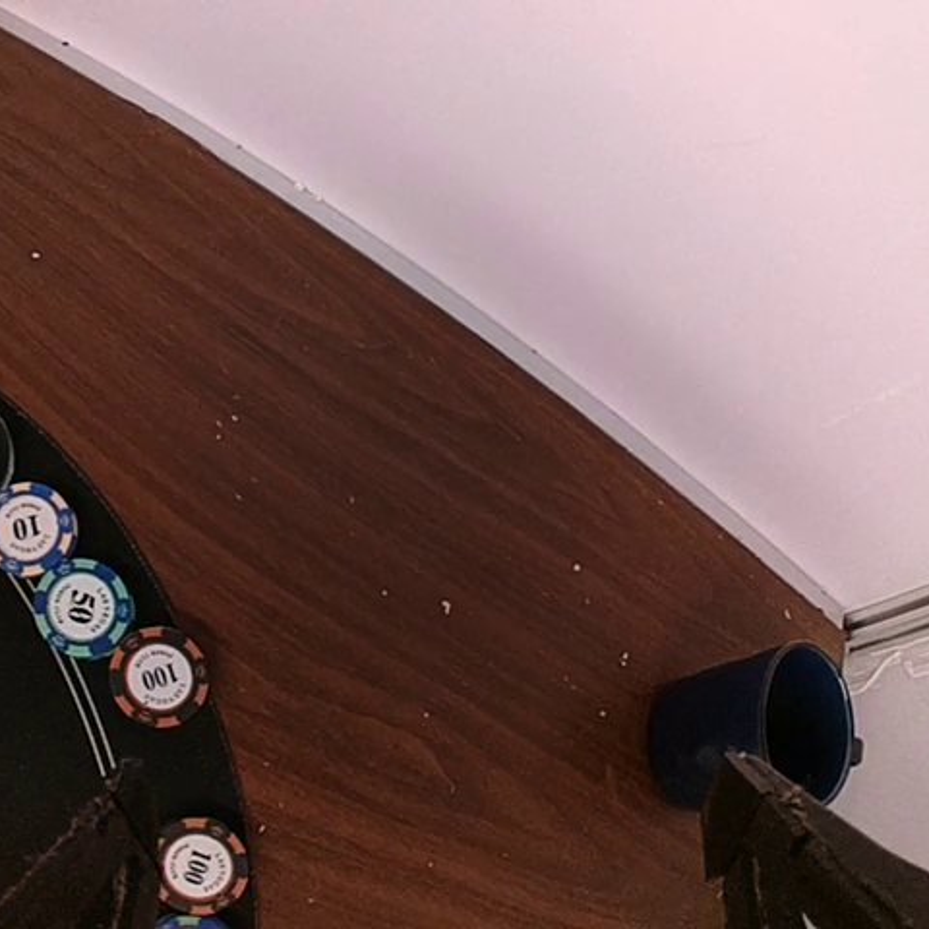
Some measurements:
* **fingertip-to-dark blue mug at (x=794, y=697) distance:** 12 in
